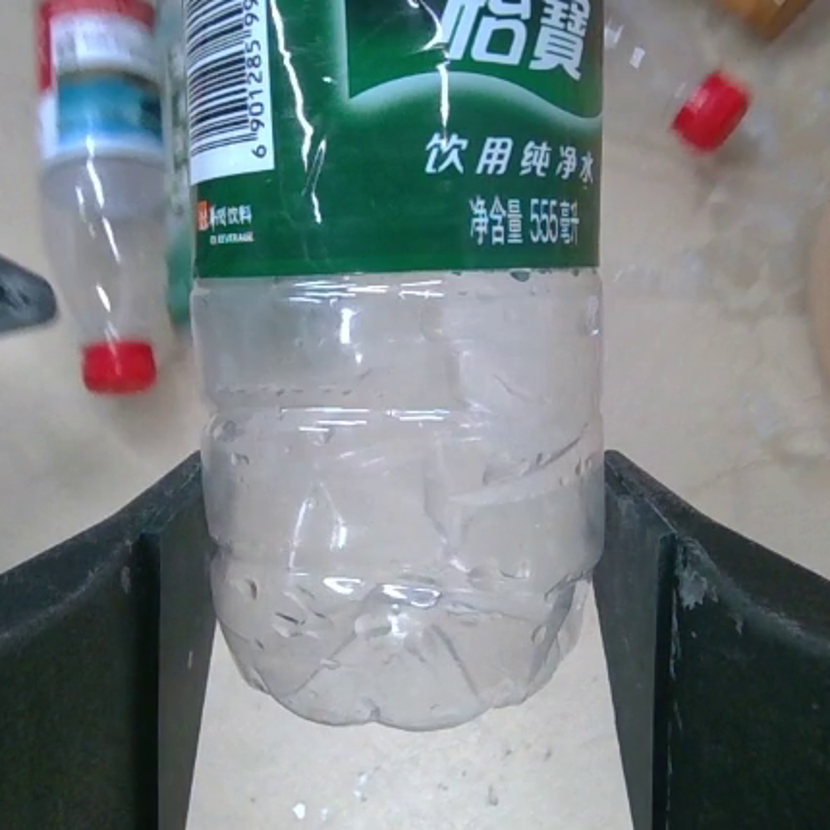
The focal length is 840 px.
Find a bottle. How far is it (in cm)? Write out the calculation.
Location: (105, 197)
Opposite edges: (43, 166), (164, 161)
Size in the image = √((164 - 43)² + (166 - 161)²) = 121 px
Physical size ≈ 5.4 cm
Distance = focal length × physical size / size in the image = 840 × 5.4 / 121 = 37.5 cm
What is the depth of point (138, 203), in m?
0.381
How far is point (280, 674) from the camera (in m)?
0.112
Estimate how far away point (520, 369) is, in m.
0.110
